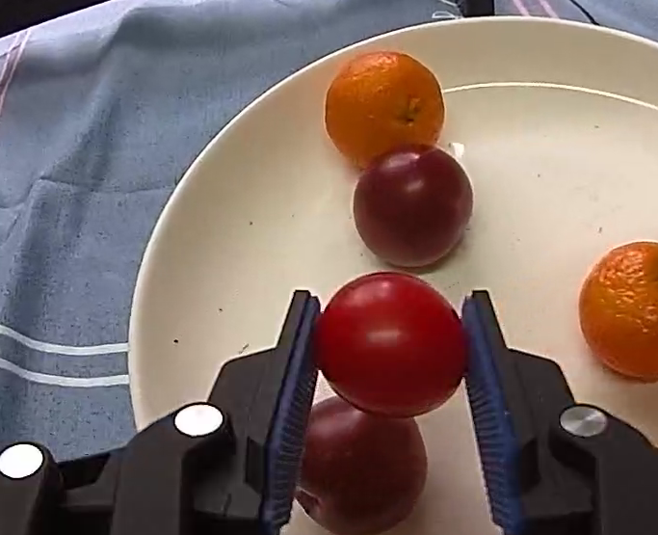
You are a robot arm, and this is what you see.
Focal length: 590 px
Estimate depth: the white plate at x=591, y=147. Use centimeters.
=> I'd say 22.3 centimeters.
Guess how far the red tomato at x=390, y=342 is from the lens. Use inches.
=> About 4.2 inches.
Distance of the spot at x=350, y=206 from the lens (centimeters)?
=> It's about 22.6 centimeters away.
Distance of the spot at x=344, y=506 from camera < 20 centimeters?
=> yes
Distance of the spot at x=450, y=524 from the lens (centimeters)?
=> Estimated at 16.0 centimeters.
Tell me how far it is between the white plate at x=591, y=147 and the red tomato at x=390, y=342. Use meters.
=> About 0.162 meters, straight-line.
